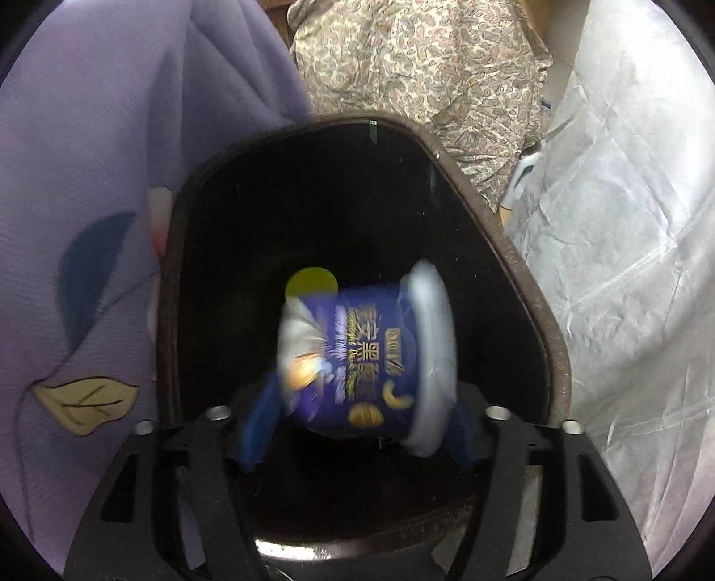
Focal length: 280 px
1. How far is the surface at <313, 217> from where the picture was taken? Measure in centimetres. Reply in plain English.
Looks like 29.9 cm.
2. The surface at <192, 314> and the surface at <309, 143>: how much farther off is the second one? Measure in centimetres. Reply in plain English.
Roughly 6.5 cm.
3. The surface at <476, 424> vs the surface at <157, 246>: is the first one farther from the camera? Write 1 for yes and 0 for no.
0
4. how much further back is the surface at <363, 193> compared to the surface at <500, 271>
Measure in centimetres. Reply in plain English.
By about 13.5 cm.
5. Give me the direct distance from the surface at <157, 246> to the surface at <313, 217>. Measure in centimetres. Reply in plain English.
Estimated: 19.1 cm.
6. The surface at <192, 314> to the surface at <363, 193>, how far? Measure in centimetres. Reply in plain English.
Just about 19.9 cm.
